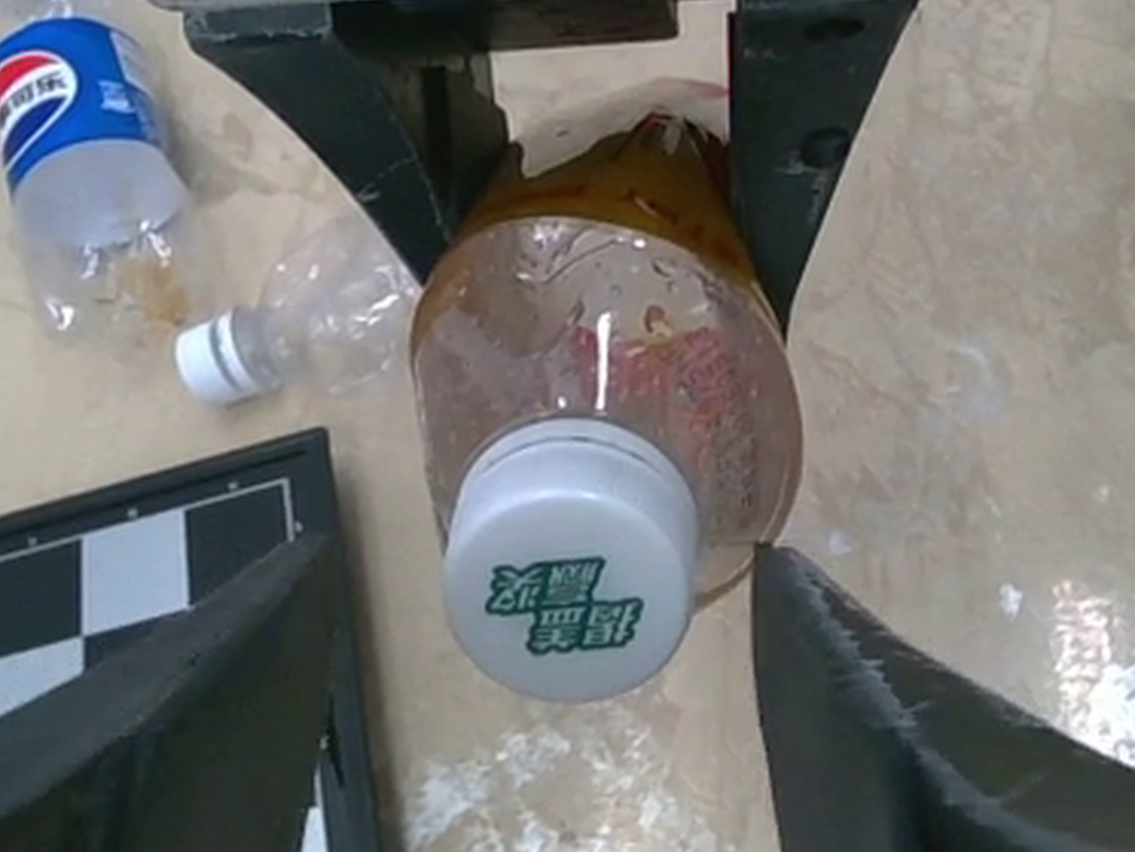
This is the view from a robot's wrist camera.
Is this statement true or false: the white cap @ 575,526 is larger than the Pepsi bottle @ 102,203 in real life?
=> false
If someone subtracted the length of the white cap @ 575,526 from the length of the Pepsi bottle @ 102,203 and got a positive number, did they make an error?
=> no
If a laser pointer's dot moved from the Pepsi bottle @ 102,203 to the white cap @ 575,526 on a screen displaying this picture, would it travel left or right?
=> right
Suppose a person claims the Pepsi bottle @ 102,203 is closer to the lens than the white cap @ 575,526. Is that person wrong or right?
=> wrong
To line the white cap @ 575,526 up horizontally with the Pepsi bottle @ 102,203 in the image, which way should it not slide, left or right?
=> right
Using the usual image convention with the origin at the top-left corner, which has a smaller row index: the white cap @ 575,526 or the Pepsi bottle @ 102,203?
=> the Pepsi bottle
